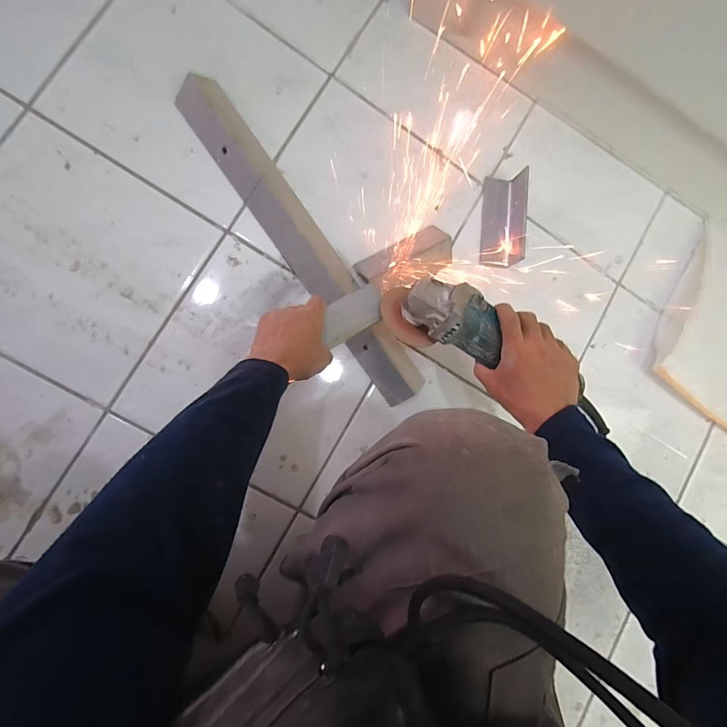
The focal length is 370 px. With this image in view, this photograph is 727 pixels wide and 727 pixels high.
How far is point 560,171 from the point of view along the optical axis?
652 mm

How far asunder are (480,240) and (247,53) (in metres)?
0.460

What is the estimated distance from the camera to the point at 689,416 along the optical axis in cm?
65.0

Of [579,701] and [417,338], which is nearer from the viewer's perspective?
[417,338]

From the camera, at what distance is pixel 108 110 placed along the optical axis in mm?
516

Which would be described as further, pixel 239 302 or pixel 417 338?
pixel 239 302

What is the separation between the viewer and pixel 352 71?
0.578 meters

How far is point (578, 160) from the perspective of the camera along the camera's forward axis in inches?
25.75

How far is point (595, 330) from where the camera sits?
63.8 centimetres

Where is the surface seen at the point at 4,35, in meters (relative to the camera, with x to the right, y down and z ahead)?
(-0.483, -0.441, 0.490)

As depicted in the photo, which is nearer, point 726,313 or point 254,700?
point 254,700

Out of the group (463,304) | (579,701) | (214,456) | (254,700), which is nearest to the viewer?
(254,700)

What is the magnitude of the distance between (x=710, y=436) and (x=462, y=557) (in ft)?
2.496

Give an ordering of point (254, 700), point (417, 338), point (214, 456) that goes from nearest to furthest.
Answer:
point (254, 700) → point (214, 456) → point (417, 338)

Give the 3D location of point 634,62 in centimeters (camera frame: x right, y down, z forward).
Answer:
(41.4, -46.0, 55.9)

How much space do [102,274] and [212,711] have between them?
52.9 cm

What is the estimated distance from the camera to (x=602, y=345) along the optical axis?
631 mm

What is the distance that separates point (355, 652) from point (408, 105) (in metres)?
0.693

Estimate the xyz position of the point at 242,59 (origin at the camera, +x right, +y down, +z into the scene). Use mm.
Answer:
(-183, -459, 552)

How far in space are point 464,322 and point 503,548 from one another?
11.48 inches

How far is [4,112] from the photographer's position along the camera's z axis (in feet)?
1.608

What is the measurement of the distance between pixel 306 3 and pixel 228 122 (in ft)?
0.832

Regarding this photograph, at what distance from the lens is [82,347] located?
495 mm
